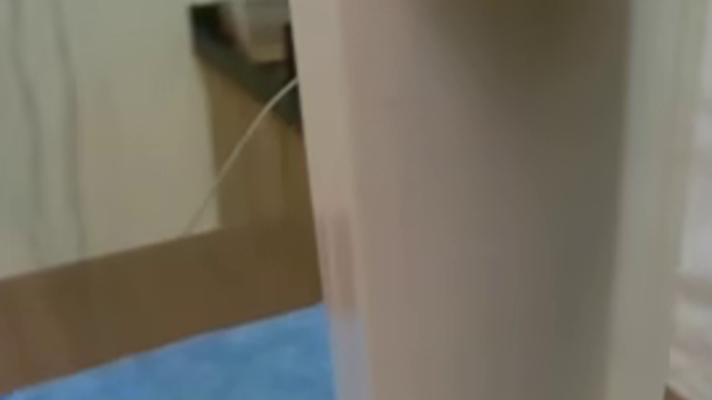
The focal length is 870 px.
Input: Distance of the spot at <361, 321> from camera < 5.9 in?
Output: Yes
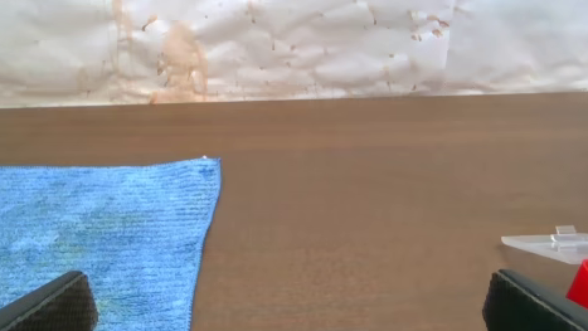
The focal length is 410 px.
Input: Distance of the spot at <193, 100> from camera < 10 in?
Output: No
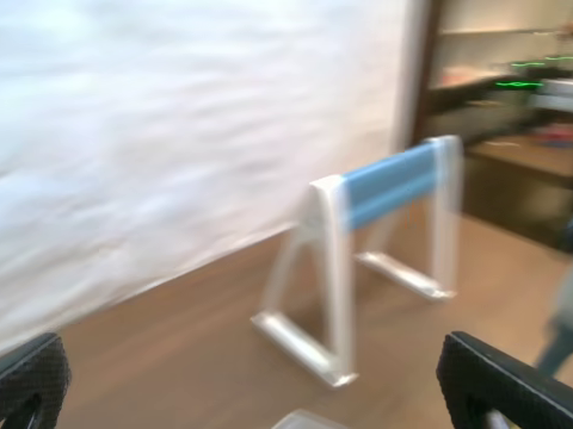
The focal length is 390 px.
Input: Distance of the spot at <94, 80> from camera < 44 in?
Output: Yes
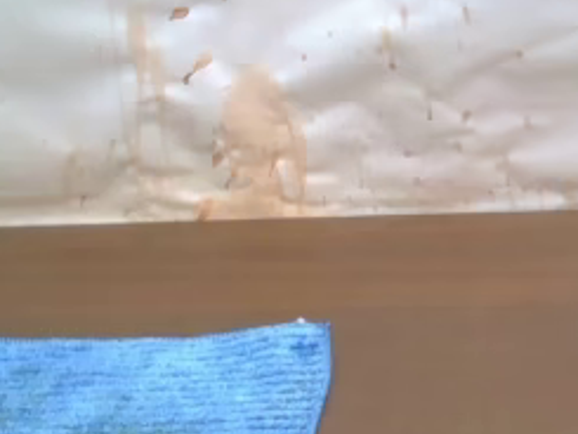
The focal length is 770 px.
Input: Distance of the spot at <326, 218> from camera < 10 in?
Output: No
